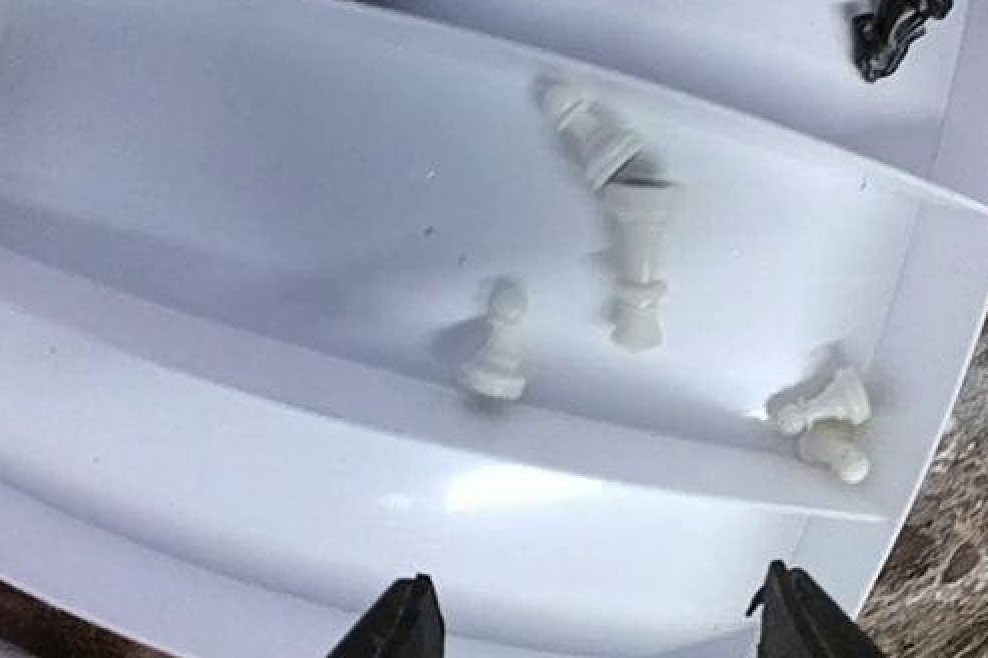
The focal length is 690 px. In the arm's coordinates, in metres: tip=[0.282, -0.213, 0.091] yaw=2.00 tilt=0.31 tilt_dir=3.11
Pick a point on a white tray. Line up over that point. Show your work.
White tray: at (253, 197)
Where the gripper would land: (563, 456)
Error right in the image ≈ -0.071 m
Error up in the image ≈ 0.059 m
Image right, in the arm's axes = (cos(yaw), sin(yaw)) = (cos(2.00), sin(2.00)) = (-0.416, 0.909)
Image up, in the arm's axes = (-sin(yaw), cos(yaw)) = (-0.909, -0.416)
Move = error right * image right + error up * image up = -0.071 * (-0.416, 0.909) + 0.059 * (-0.909, -0.416) = (-0.024, -0.089) m
New position = tip + move = (0.282, -0.213) + (-0.024, -0.089) = (0.258, -0.302) m
Length of the move = sqrt((-0.024)^2 + (-0.089)^2) = 0.092 m
Already lined up (within 0.02 m)? 0.092 >= 0.02, so no
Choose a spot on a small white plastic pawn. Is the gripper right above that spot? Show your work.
Small white plastic pawn: at (605, 143)
Where the gripper would land: (563, 456)
Error right in the image ≈ 0.012 m
Error up in the image ≈ 0.068 m
Image right, in the arm's axes = (cos(yaw), sin(yaw)) = (cos(2.00), sin(2.00)) = (-0.416, 0.909)
Image up, in the arm's axes = (-sin(yaw), cos(yaw)) = (-0.909, -0.416)
Move = error right * image right + error up * image up = 0.012 * (-0.416, 0.909) + 0.068 * (-0.909, -0.416) = (-0.067, -0.017) m
New position = tip + move = (0.282, -0.213) + (-0.067, -0.017) = (0.215, -0.230) m
Length of the move = sqrt((-0.067)^2 + (-0.017)^2) = 0.069 m
Lined up (within 0.02 m)? 0.069 >= 0.02, so no
